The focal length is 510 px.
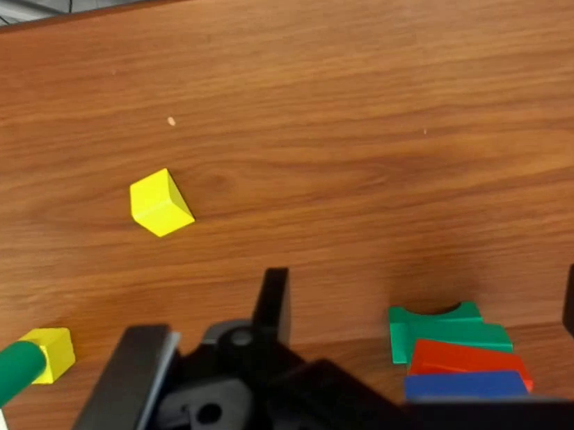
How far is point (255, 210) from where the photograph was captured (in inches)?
14.21

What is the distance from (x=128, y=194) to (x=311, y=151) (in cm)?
13.4

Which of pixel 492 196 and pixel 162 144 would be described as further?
pixel 162 144

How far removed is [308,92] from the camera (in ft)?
1.108

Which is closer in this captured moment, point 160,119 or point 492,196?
point 492,196

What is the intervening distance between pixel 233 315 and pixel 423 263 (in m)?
0.144

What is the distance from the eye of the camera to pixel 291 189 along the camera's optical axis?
0.353m

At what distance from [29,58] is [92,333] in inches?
7.94

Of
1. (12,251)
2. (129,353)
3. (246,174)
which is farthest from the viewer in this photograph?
(12,251)

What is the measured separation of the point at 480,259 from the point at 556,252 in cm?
5.1

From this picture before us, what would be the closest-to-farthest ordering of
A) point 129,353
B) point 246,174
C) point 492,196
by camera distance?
point 129,353 < point 492,196 < point 246,174

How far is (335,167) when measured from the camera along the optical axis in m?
0.344

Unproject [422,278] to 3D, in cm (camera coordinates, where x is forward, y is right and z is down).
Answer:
(35.0, 9.5, 4.5)

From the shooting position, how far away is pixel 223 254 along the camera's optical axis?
0.373 metres

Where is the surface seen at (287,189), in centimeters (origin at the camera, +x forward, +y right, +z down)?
(35.4, 0.1, -1.8)

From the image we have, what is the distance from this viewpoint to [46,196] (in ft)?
1.275

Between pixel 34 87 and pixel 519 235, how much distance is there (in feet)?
1.134

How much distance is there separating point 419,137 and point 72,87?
0.237m

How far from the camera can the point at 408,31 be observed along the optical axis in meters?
0.319

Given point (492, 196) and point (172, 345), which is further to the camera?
point (492, 196)

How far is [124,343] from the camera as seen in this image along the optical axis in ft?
0.370

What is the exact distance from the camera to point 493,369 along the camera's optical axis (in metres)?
0.266

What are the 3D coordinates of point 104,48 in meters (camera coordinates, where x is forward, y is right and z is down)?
(0.359, -0.120, -0.111)
